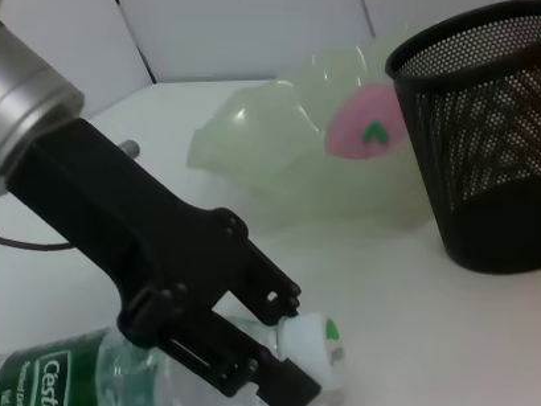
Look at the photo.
Query: Point (x=482, y=175) or point (x=9, y=296): which one is farther away from the camera?
1. point (x=9, y=296) 2. point (x=482, y=175)
Result: 1.
Query: Between point (x=225, y=58) and point (x=292, y=13), what's closest to the camera?
1. point (x=225, y=58) 2. point (x=292, y=13)
Result: 2.
Query: Length of the straight line joining point (x=225, y=58) and point (x=292, y=13)?
1. 15 cm 2. 10 cm 3. 6 cm
Result: 1.
Query: Point (x=9, y=296) and point (x=419, y=357): distance?
1. 35 cm 2. 61 cm
Result: 1.
Query: Compute the depth of point (x=419, y=357) in camera coordinates.
1. 61 cm 2. 20 cm 3. 105 cm 4. 35 cm
Result: 4.
Query: Could you estimate how far point (x=87, y=315) is from the camera?
1. 416 cm 2. 51 cm 3. 206 cm 4. 102 cm
Result: 2.
